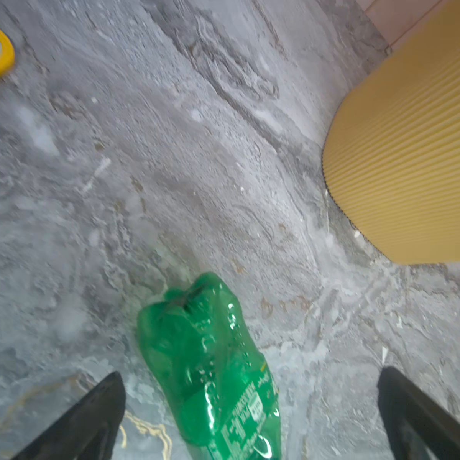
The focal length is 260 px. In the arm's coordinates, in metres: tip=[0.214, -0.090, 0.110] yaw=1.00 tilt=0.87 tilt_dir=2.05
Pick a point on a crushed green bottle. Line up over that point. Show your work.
Crushed green bottle: at (206, 363)
Where the gripper would land: (198, 363)
Error right in the image ≈ 0.005 m
Error up in the image ≈ 0.000 m
Image right, in the arm's axes = (cos(yaw), sin(yaw)) = (cos(1.00), sin(1.00)) = (0.540, 0.841)
Image up, in the arm's axes = (-sin(yaw), cos(yaw)) = (-0.841, 0.540)
Move = error right * image right + error up * image up = 0.005 * (0.540, 0.841) + 0.000 * (-0.841, 0.540) = (0.003, 0.004) m
Goal = tip + move = (0.214, -0.090) + (0.003, 0.004) = (0.217, -0.086) m
Distance to move = sqrt(0.003^2 + 0.004^2) = 0.005 m
Lined up before moving (within 0.02 m)? 0.005 < 0.02, so yes
